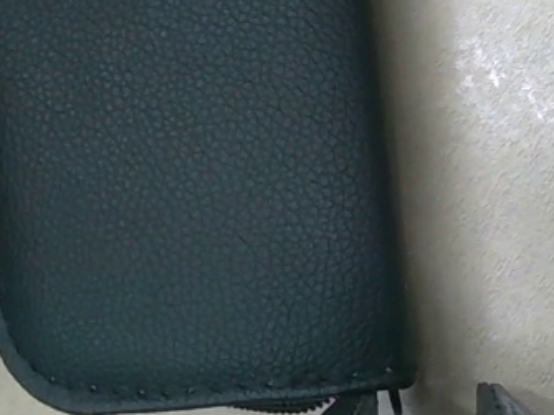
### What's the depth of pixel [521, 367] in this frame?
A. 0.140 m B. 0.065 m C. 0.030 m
A

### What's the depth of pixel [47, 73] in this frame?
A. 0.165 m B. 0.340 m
A

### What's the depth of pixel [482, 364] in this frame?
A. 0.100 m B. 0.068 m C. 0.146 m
C

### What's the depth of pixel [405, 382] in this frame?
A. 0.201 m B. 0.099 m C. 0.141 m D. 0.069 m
C

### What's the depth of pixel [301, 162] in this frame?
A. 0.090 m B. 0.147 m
B

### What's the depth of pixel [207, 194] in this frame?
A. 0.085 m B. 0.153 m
B

